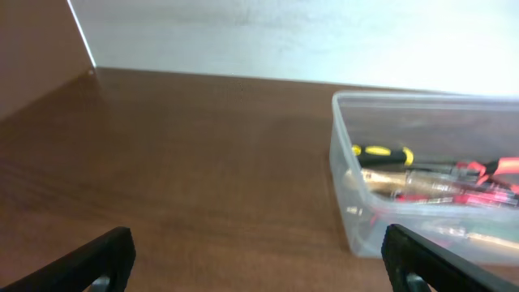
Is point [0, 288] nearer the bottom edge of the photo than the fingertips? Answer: Yes.
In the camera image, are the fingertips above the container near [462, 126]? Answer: No.
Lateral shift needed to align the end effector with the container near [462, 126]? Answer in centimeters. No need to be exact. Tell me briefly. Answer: The lateral move that lines the hand up with the container near [462, 126] is 29cm right.
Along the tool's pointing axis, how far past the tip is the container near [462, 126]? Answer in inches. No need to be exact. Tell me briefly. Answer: The approach-axis offset between the TCP and the container near [462, 126] is 11in.
